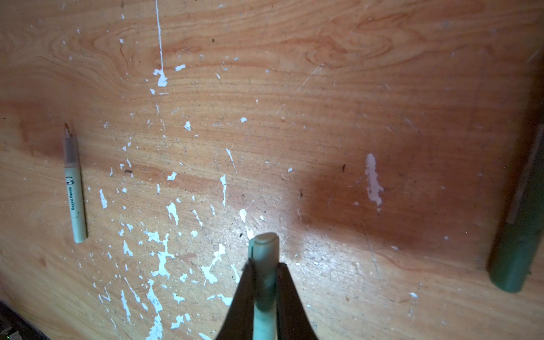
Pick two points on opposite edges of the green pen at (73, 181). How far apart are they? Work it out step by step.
Actual size ≈ 12.4 cm
Endpoints: (68, 126), (79, 242)
Apparent size = √((79 - 68)² + (242 - 126)²) = 117 px
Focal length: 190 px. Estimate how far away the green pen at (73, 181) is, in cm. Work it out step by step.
Depth = focal length · actual size / apparent size = 190 · 12.4 / 117 = 20.1 cm
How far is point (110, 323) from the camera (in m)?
0.22
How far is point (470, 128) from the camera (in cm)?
9.4
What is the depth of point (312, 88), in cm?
11.8
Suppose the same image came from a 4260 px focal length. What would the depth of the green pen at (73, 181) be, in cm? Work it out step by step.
Depth = focal length · actual size / apparent size = 4260 · 12.4 / 117 = 451.5 cm
